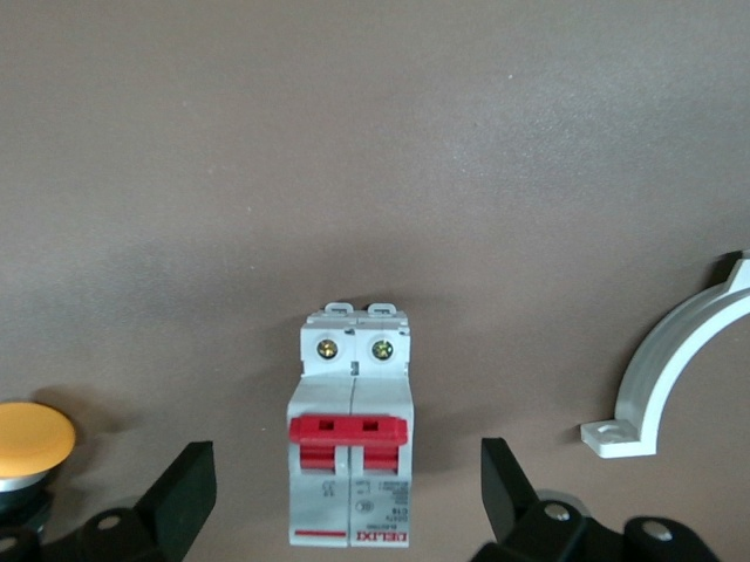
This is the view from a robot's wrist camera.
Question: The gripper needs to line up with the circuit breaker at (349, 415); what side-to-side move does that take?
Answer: Best guess: 0.003 meters right.

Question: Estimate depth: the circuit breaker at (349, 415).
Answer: It's 0.124 meters away.

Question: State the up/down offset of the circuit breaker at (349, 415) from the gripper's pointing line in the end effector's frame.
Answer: Roughly 0.028 meters up.

